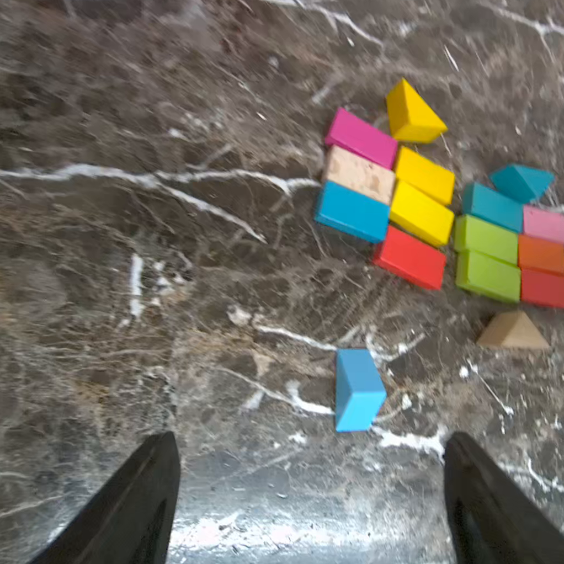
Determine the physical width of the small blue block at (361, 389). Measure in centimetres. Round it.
roughly 4 cm
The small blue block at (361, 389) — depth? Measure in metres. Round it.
roughly 0.26 m
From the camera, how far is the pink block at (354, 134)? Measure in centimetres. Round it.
roughly 31 cm
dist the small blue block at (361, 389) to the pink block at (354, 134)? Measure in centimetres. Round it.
roughly 19 cm
